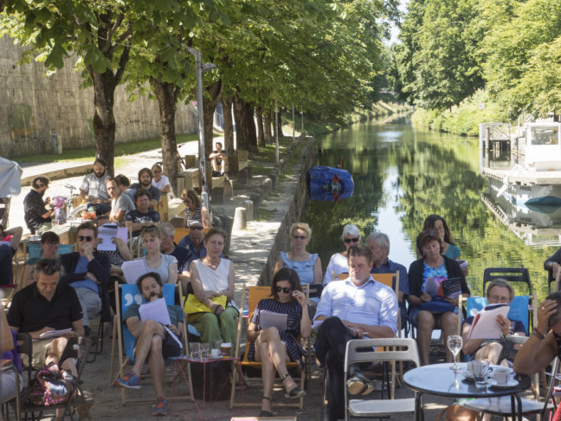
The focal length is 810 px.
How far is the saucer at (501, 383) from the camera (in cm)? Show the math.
Edge pixels: (488, 381), (518, 381)
Physical size ≈ 19.1 cm
Size in the image = 518 − 488 = 30 px
Depth = focal length × physical size / size in the image = 810 × 19.1 / 30 = 515.7 cm
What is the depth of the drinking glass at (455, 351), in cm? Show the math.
Edge pixels: (454, 334), (454, 372)
Physical size ≈ 25.2 cm
Size in the image = 372 − 334 = 38 px
Depth = focal length × physical size / size in the image = 810 × 25.2 / 38 = 537.2 cm
